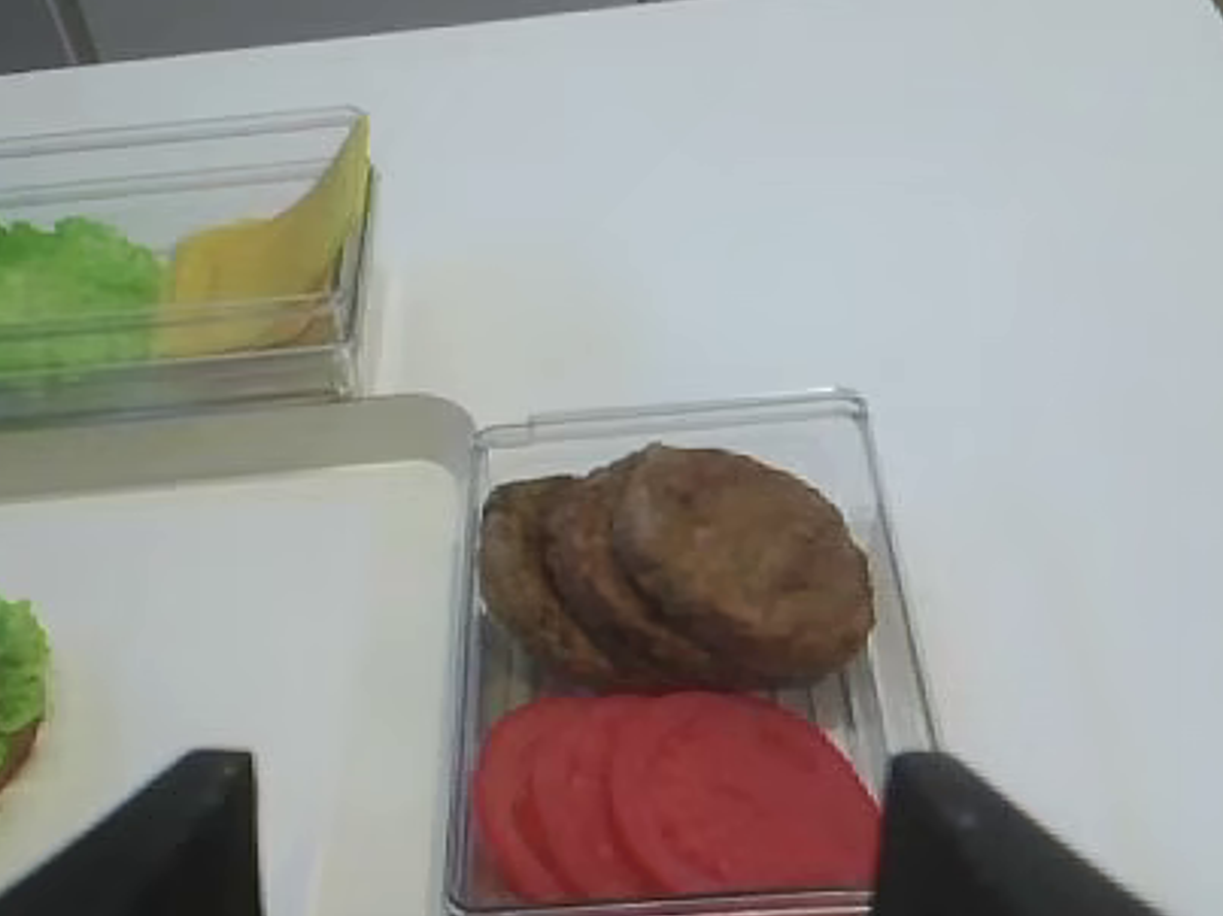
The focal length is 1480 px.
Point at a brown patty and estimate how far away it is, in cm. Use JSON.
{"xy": [735, 547], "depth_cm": 45.9}
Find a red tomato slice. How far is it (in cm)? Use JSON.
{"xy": [526, 735], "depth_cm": 42.5}
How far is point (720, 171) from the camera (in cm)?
69.1
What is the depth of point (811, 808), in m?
0.422
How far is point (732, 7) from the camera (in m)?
0.803
